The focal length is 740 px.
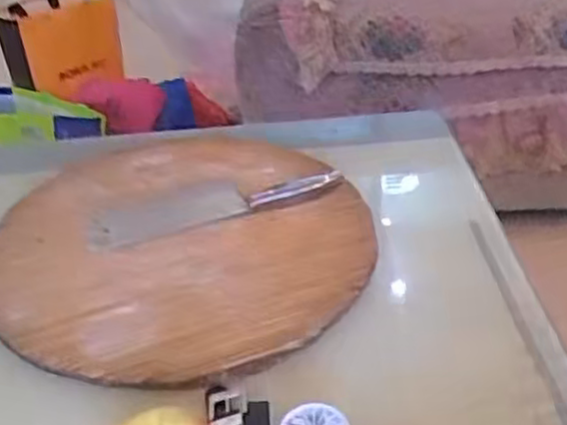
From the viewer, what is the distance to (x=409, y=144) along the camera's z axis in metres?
1.040

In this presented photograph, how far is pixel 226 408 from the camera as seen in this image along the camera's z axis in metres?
0.629

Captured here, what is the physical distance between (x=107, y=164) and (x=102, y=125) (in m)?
0.611

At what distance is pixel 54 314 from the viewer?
28.47 inches

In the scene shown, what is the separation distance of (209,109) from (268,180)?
35.19 inches

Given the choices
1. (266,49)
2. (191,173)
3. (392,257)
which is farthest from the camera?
(266,49)

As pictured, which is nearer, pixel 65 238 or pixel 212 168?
pixel 65 238

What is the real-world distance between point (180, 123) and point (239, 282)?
1033 mm

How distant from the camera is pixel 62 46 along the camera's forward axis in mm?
1733

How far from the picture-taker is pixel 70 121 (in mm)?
1495

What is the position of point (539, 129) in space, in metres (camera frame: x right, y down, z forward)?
(0.516, -0.168, 1.480)

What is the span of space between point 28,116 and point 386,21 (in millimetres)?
750

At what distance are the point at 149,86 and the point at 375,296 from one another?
103.4 centimetres

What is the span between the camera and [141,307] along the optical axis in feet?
2.382

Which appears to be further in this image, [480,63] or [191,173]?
[480,63]

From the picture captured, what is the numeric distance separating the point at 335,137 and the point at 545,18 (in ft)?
2.357

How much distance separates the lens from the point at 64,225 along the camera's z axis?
846mm

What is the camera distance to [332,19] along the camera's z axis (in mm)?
1401

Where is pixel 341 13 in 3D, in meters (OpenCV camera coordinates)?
(0.111, -0.378, 1.397)

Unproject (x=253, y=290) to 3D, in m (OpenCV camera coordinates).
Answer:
(-0.031, 0.080, 0.749)

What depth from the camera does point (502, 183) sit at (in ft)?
5.040

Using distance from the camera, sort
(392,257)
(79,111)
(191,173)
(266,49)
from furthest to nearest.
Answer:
(79,111) > (266,49) > (191,173) > (392,257)
